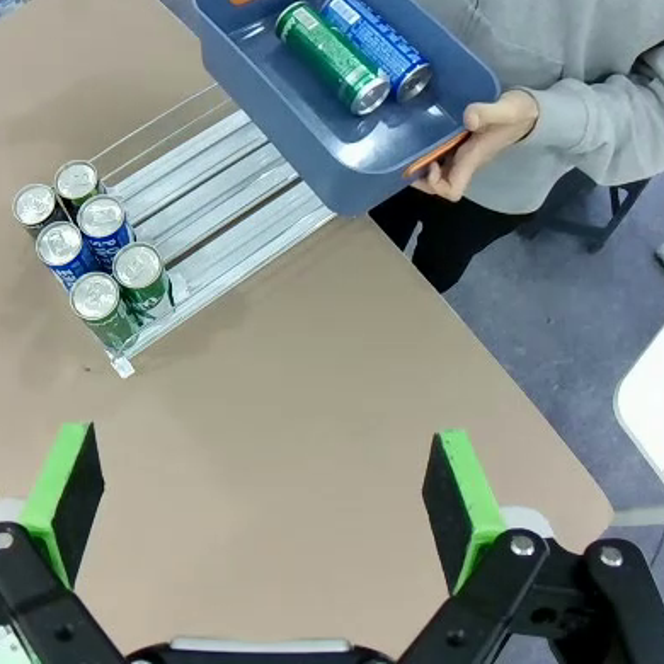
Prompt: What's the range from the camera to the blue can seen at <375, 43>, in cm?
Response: 59.1 cm

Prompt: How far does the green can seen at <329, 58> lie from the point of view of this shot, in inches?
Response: 23.4 in

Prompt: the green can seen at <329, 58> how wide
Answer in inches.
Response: 1.8 in

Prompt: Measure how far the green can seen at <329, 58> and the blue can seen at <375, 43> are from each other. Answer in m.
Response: 0.051 m

